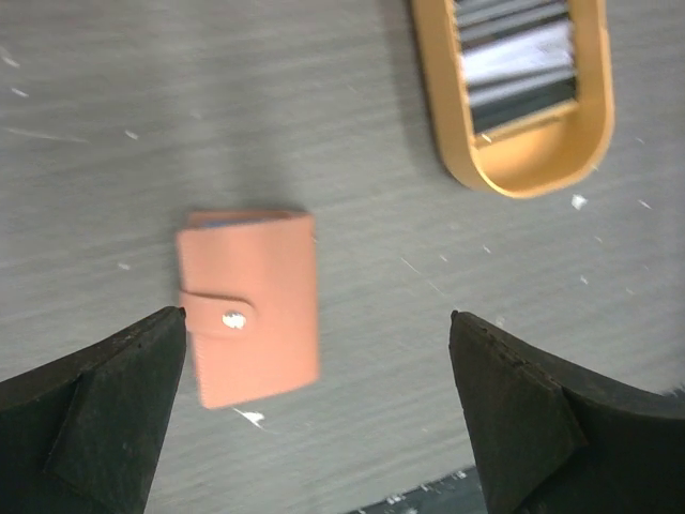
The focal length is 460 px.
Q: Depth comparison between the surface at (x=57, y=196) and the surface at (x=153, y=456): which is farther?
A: The surface at (x=57, y=196).
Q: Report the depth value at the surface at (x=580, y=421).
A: About 0.074m.
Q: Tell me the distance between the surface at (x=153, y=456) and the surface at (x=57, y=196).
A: About 0.181m.
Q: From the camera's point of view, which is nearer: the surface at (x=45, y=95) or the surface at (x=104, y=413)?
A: The surface at (x=104, y=413).
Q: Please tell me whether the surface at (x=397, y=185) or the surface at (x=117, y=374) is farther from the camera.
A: The surface at (x=397, y=185).
